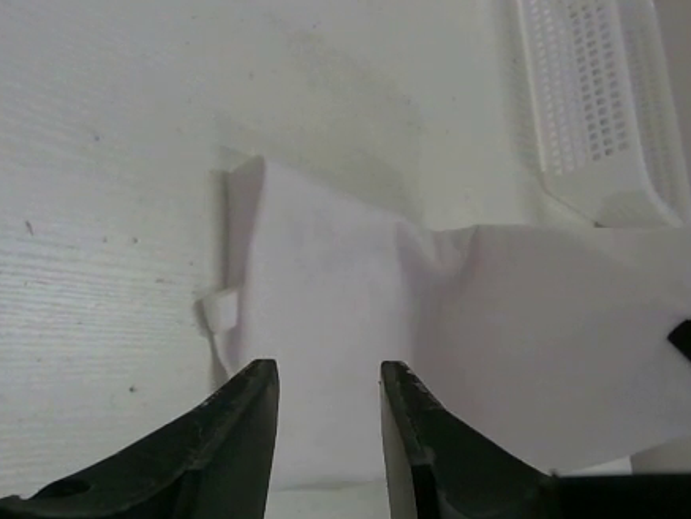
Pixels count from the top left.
Prompt: Need to know how much deeper pixel (660,100) is than pixel (590,100). I need it in inches. Digits only.
Response: 6.5

Prompt: For this image, is the camera closer to pixel (552,166) or not, when compared with pixel (220,513)?
Response: no

Prompt: I want to know how far pixel (242,2) is from the camera. I need it in inches. Digits only.
Response: 13.7

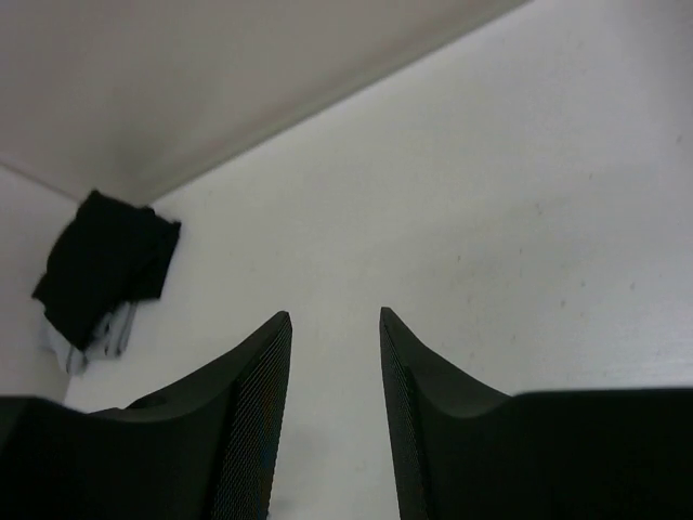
Prompt: Need to know how much deeper pixel (73,17) is than pixel (194,498). I need it in inches. Digits only.
Response: 17.8

Prompt: For this image, is the camera closer to pixel (49,140) or not, when compared with pixel (37,462)?
Response: no

Prompt: I want to know how far pixel (280,180) is from the camera. I need it in inches. Digits only.
Response: 21.7

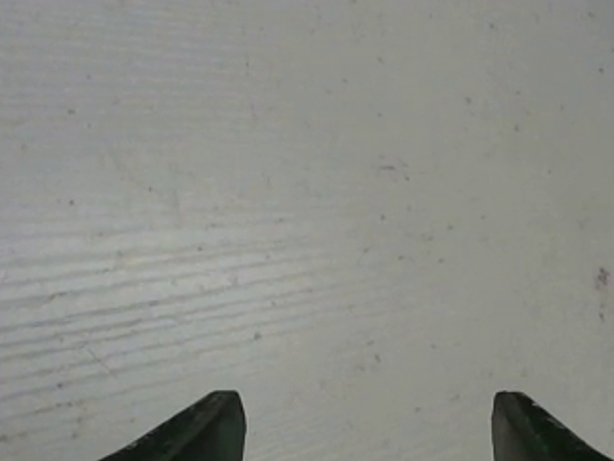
Prompt: Need to know how much deeper pixel (595,209) is than pixel (249,421). I need it in inches. Digits only.
Response: 4.4

Prompt: For this image, is the camera closer to pixel (85,458) or not, when compared with pixel (167,215)?
Response: yes

Prompt: I want to know how far pixel (448,109) is from the camera. I need it in inches. Digits only.
Response: 11.7

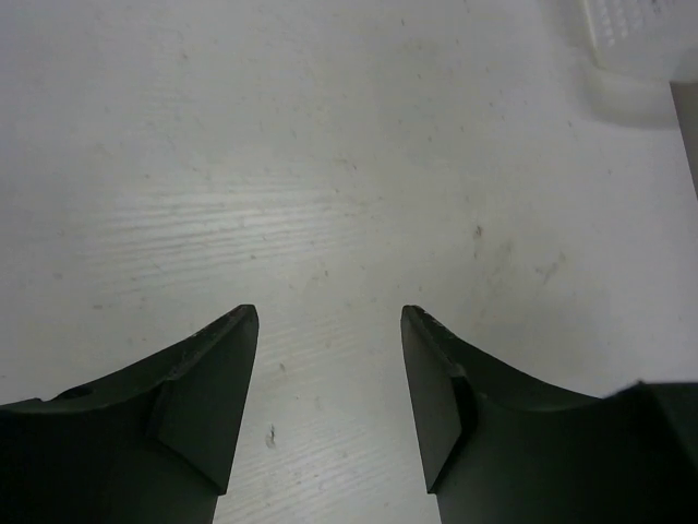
Prompt: For this image, is the camera closer to pixel (678,366) or not, when compared with pixel (323,195)?
Response: no

Prompt: I want to know how far pixel (561,76) is from the camera. I need it in inches. Digits only.
Response: 15.4

